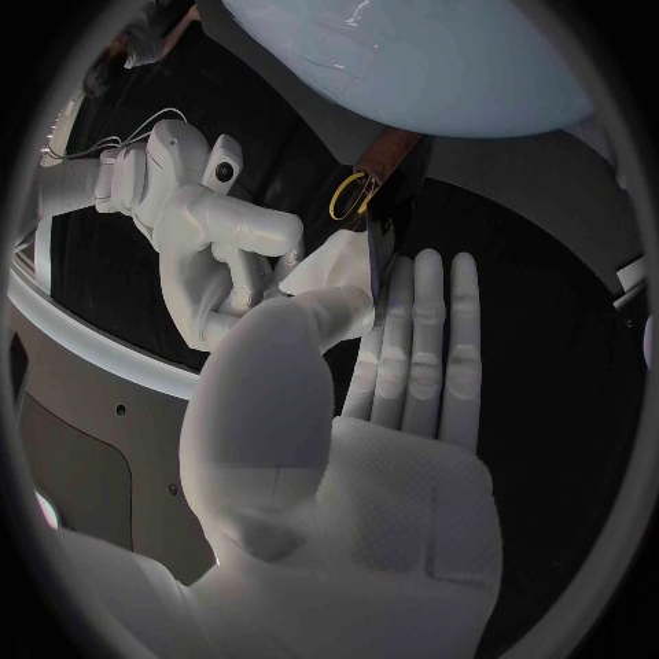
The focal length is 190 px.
Query: camera to the spot at (170, 396) distance pls
Reply in plain English.
Result: It's about 1.028 metres away.
Query: From where this photo was taken, how far away is the spot at (170, 375)? Reply in plain English.
Result: 1.091 metres.
Query: Could you figure out which of the spot at (328, 125) and the spot at (299, 154) is farther away? Reply in plain English.
Result: Looks like the spot at (299, 154).
Query: Length of the straight line joining the spot at (170, 375) and the spot at (170, 396)? Reply in plain English.
Result: That's roughly 0.136 metres.
Query: Need depth of the spot at (457, 150) from the camera. Reply in plain English.
Result: I'd say 0.185 metres.
Query: Work out whether the spot at (457, 165) or the spot at (247, 137) is the more distant one. Reply in plain English.
Result: That would be the spot at (247, 137).
